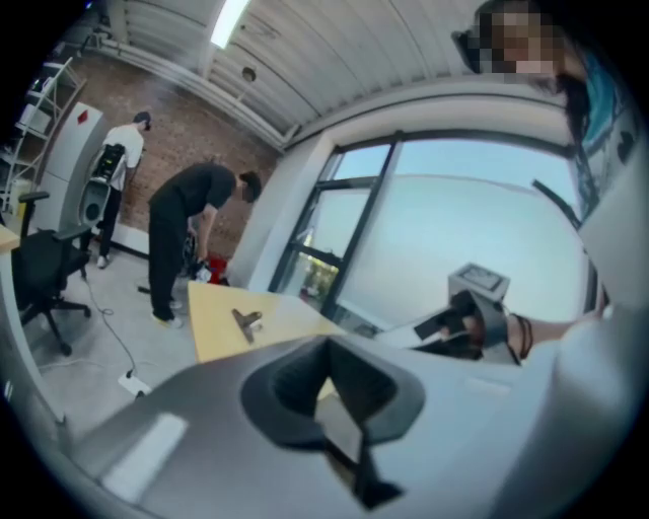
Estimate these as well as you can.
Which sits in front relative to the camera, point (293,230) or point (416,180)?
point (416,180)
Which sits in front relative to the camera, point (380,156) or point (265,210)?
point (380,156)
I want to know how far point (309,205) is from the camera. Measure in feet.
6.2
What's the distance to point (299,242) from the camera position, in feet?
6.2
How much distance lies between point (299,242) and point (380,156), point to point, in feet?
4.7
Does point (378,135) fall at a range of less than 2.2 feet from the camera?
Nope.
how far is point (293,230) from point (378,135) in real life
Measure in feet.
5.3
